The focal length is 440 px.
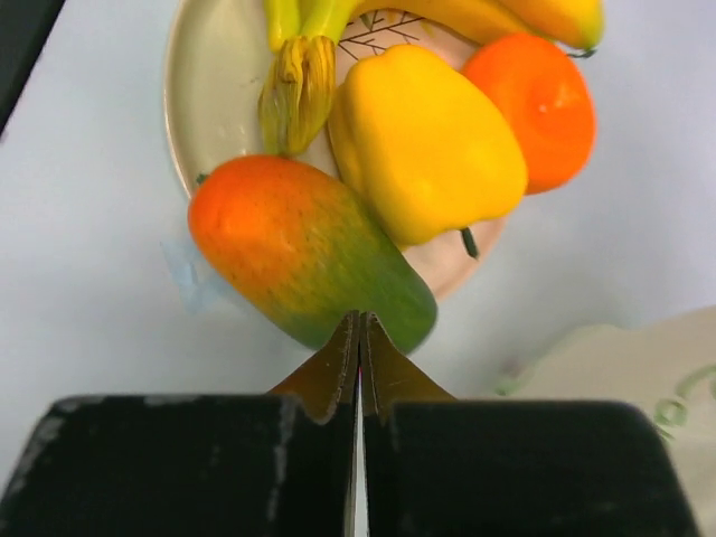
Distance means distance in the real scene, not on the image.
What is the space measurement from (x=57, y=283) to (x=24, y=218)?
0.028 meters

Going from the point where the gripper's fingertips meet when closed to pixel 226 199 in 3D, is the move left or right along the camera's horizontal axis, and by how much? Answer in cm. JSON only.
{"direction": "left", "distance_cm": 4.7}

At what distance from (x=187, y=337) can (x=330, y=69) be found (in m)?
0.134

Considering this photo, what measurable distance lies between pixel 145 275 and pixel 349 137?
10.9 cm

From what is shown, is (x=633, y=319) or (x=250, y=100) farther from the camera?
(x=633, y=319)

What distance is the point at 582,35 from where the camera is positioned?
0.231m

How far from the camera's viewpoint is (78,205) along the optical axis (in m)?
0.180

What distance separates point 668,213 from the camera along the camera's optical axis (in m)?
0.404

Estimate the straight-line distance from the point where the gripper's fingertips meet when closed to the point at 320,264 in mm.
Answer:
30

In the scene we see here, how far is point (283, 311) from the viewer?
0.172 metres

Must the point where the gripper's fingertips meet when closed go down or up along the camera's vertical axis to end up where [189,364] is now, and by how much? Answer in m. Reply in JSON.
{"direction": "down", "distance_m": 0.027}

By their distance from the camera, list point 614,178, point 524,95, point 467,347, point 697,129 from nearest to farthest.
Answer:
point 524,95, point 467,347, point 614,178, point 697,129

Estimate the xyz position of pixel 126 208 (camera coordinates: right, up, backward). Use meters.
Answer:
(-0.103, 0.027, -0.189)

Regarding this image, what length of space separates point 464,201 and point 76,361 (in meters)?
0.177

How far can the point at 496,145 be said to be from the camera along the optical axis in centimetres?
18.9

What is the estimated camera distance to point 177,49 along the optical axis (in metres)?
0.186

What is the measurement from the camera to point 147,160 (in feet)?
0.627

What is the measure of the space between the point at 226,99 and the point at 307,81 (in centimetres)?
5.5

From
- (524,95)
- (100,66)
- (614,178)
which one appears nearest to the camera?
(100,66)

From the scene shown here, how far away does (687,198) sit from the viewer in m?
0.420

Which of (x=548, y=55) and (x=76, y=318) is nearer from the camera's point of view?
(x=76, y=318)

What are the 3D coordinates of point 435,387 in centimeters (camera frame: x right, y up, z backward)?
(1.4, -2.2, -8.4)

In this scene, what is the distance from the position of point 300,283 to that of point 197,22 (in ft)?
0.414

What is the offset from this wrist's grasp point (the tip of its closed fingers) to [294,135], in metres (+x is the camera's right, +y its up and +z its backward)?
(-0.026, 0.071, -0.025)

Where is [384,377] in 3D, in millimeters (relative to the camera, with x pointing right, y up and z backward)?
(4, -22, -89)

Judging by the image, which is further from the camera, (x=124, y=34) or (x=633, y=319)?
(x=633, y=319)

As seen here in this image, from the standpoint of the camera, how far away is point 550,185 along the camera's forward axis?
23.5 cm
